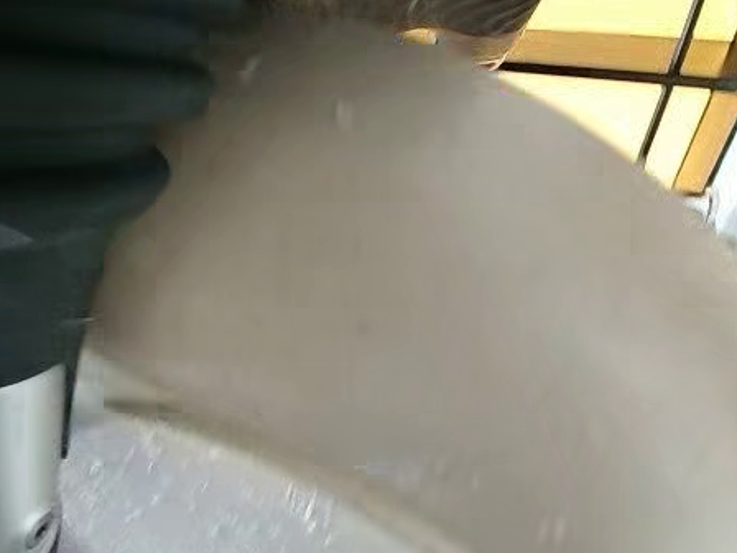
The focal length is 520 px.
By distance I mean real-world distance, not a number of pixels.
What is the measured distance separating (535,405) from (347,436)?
3.9cm

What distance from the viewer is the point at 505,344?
9.5 centimetres

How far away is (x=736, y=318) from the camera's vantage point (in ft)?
0.339

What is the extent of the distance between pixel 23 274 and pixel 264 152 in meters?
0.050

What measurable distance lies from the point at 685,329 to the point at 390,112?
0.209 feet

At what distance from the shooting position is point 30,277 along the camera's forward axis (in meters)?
0.066

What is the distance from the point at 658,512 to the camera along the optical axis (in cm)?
11.6

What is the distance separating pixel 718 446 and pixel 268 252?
9.2 cm

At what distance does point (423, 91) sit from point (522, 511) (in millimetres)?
90

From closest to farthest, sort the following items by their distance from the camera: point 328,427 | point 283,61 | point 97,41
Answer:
point 97,41 < point 283,61 < point 328,427

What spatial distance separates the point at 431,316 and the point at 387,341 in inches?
0.69

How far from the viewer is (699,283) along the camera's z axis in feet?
0.333

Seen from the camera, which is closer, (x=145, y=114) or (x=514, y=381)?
(x=145, y=114)

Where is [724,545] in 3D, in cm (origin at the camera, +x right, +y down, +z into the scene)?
(8.1, 6.2, 13.0)

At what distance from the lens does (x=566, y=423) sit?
100 mm

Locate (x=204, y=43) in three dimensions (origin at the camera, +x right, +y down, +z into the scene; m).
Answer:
(-0.023, -0.032, 0.072)

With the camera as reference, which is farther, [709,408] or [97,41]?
[709,408]

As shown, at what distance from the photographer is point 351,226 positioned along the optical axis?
0.109m

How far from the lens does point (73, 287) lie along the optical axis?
7.1 centimetres

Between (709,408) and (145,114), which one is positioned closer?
(145,114)

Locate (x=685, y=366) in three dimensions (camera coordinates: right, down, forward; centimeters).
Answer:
(5.4, 1.6, 9.9)

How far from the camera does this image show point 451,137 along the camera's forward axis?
3.69 inches

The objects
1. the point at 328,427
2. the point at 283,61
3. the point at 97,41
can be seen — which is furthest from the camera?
the point at 328,427
